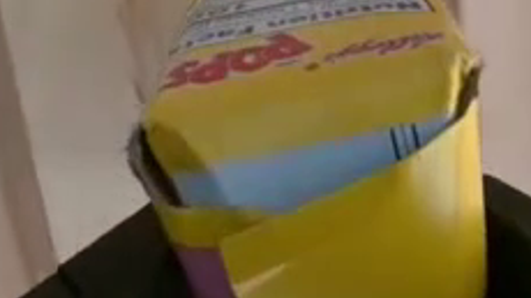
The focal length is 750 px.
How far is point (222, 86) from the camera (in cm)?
7.9
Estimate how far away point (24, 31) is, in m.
0.216
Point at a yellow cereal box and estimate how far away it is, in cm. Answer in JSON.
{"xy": [303, 142], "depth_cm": 7.4}
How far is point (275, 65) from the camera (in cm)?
8.1
